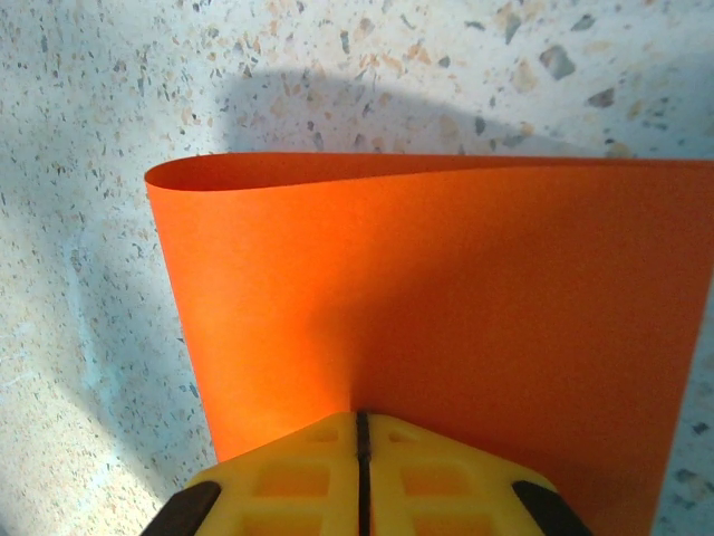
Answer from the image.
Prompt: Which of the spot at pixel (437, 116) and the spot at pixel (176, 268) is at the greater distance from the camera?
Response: The spot at pixel (176, 268)

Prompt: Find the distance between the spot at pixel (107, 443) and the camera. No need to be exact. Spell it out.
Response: Seven inches

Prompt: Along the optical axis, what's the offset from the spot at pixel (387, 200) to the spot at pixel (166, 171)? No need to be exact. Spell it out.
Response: One inch

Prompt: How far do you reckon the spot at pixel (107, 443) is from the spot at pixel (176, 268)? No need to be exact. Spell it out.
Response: Five inches

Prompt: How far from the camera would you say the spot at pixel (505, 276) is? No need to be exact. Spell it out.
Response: Three inches

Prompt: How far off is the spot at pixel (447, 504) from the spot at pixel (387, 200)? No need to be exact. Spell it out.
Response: Two inches

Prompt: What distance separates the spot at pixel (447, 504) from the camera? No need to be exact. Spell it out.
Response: Two inches

